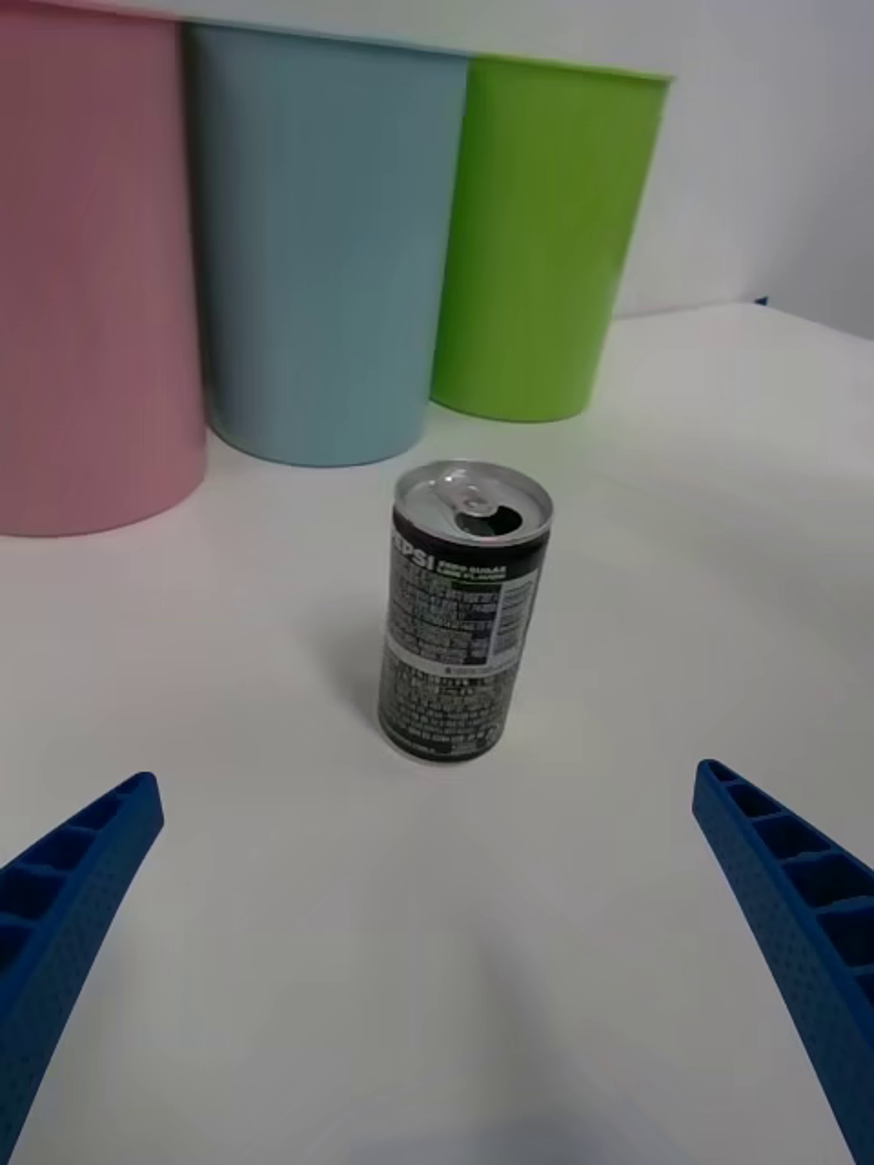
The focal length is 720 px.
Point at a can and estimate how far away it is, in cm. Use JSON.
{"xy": [459, 610], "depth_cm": 22.5}
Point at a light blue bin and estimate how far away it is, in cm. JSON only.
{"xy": [321, 253], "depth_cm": 37.7}
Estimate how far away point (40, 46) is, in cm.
25.6
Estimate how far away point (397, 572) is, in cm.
23.3
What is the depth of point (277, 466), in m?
0.453
